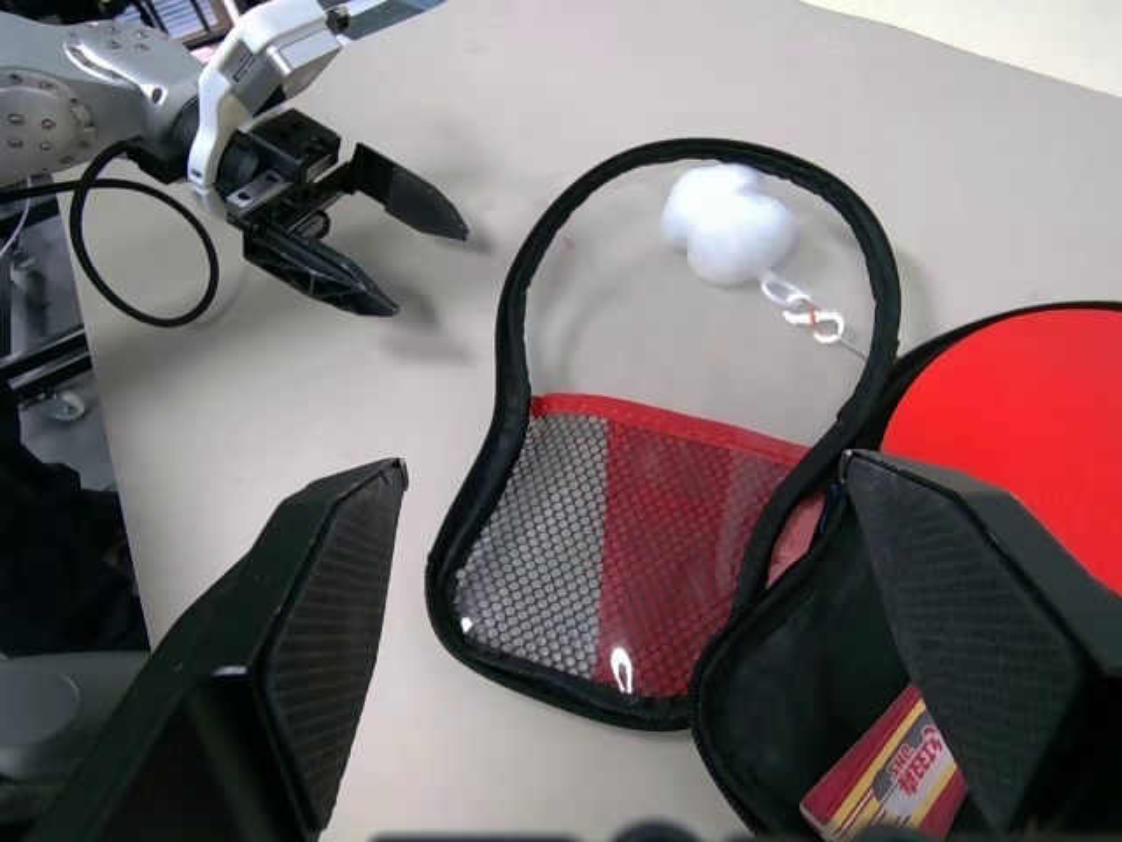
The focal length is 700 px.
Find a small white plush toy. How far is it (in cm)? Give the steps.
Pixel: (733, 232)
Opposite edges: (683, 175), (770, 269)
Apparent size = sqrt((770 - 683)**2 + (269 - 175)**2) = 128 px
True size ~ 6.6 cm
Depth = focal length * true size / apparent size = 700 * 6.6 / 128 = 36.1 cm
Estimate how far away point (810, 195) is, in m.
0.381
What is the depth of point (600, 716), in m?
0.228
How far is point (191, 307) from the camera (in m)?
0.404
